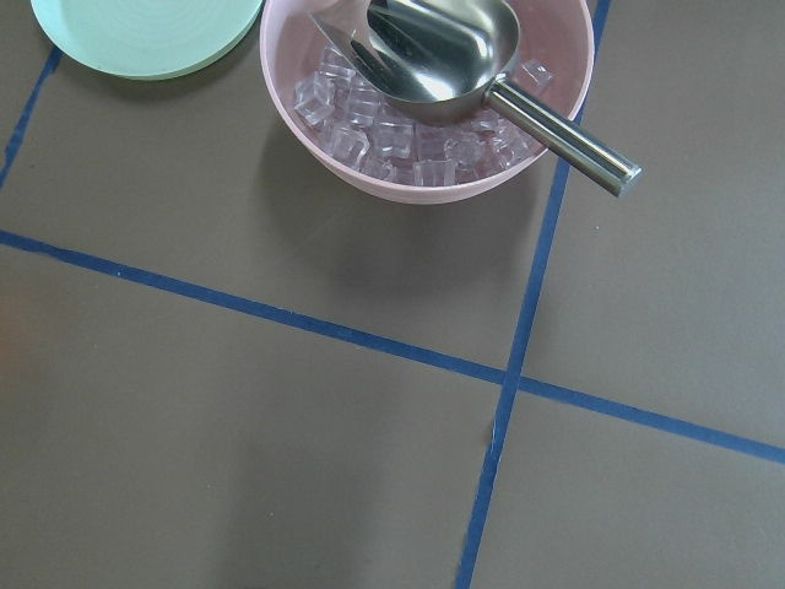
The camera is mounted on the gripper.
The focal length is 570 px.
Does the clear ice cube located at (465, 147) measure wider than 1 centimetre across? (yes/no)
Yes

